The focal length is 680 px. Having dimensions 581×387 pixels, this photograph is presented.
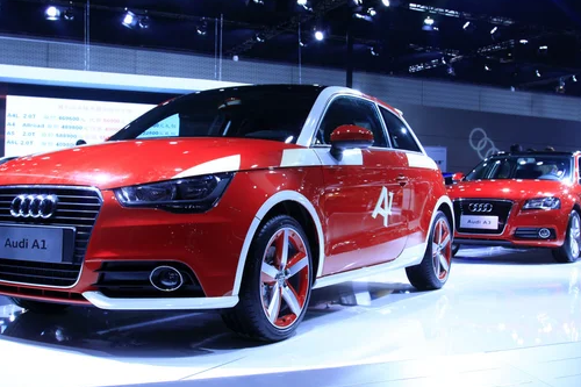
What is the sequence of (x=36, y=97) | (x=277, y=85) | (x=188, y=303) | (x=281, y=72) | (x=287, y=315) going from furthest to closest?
(x=281, y=72) > (x=36, y=97) > (x=277, y=85) > (x=287, y=315) > (x=188, y=303)

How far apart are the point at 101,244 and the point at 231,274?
1.90ft

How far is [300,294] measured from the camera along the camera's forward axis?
3.58 metres

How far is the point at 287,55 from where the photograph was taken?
54.3 ft

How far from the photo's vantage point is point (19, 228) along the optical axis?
3.14 metres

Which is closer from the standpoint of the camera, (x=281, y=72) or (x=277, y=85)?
(x=277, y=85)

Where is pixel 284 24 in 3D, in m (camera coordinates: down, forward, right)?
(-3.86, 15.58, -0.15)

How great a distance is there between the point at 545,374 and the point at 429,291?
2.57 m

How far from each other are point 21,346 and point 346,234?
1.81m

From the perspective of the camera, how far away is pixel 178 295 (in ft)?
9.89

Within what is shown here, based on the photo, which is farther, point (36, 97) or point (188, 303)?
point (36, 97)

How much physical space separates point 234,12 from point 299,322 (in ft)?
39.1

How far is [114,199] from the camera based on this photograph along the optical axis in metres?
2.94

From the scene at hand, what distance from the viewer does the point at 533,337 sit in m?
3.69

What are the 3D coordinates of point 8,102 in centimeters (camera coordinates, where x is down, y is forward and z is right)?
(-150, 1127, -466)

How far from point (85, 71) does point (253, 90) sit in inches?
319

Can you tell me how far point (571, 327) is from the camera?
3997 millimetres

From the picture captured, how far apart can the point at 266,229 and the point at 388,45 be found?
49.3ft

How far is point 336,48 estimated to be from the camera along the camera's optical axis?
1720 cm

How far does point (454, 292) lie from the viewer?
5.41m

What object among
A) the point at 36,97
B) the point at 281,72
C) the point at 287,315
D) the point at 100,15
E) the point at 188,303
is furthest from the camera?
the point at 281,72

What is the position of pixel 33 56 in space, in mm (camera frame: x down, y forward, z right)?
(-2310, 11461, -4337)

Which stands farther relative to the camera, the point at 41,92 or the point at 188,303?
the point at 41,92
